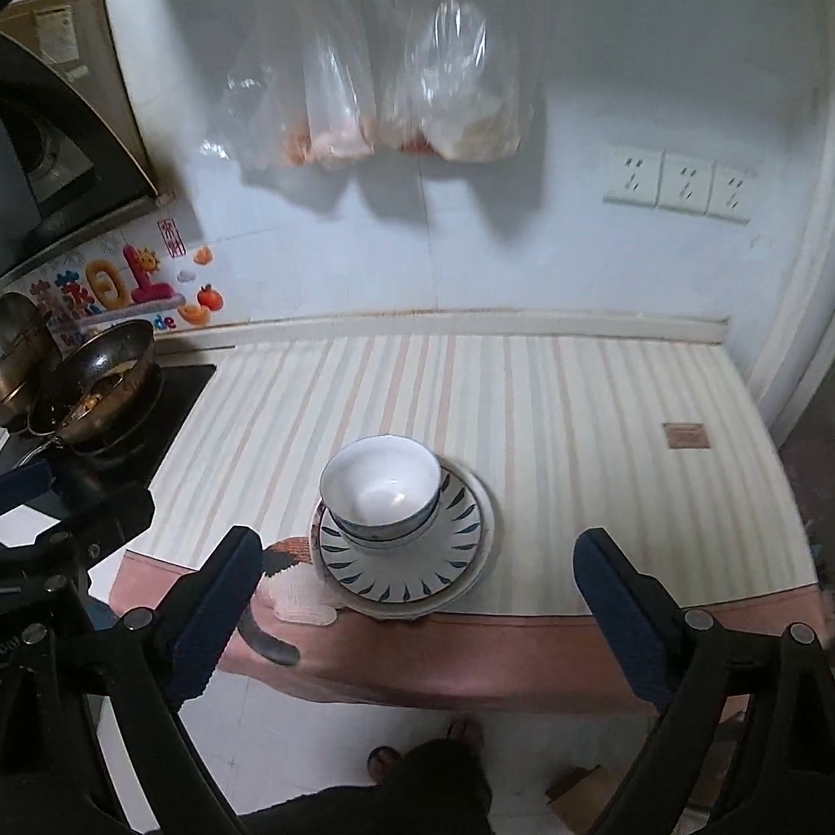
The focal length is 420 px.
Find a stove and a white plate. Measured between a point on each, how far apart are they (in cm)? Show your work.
Stove: pixel (87, 474), depth ≈ 64.2 cm
White plate: pixel (443, 553), depth ≈ 46.7 cm
Difference in the image plane ≈ 69.7 cm
Depth difference = 64.2 - 46.7 = 17.5 cm
Distance = sqrt(difference in the image plane^2 + depth difference^2) = sqrt(69.7^2 + 17.5^2) = 71.9 cm
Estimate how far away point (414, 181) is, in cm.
56.1
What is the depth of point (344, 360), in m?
0.76
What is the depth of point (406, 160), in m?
0.54
